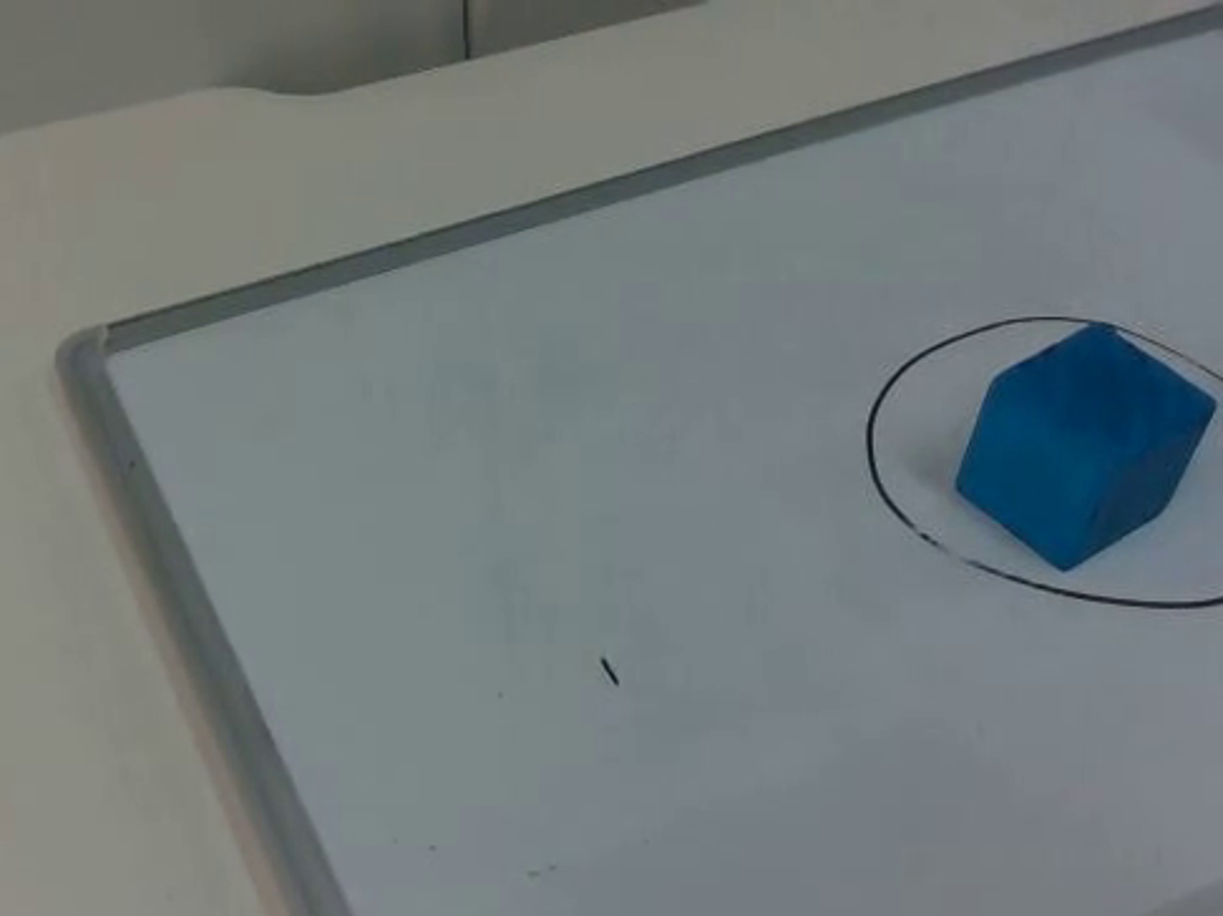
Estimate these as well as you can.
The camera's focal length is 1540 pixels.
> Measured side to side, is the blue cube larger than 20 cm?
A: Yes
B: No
B
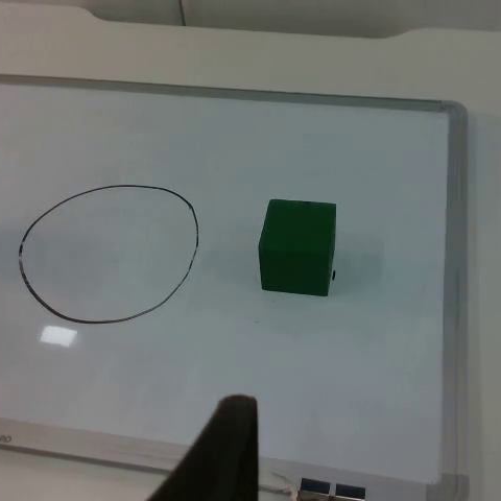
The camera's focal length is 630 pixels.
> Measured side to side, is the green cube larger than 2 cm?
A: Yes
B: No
A
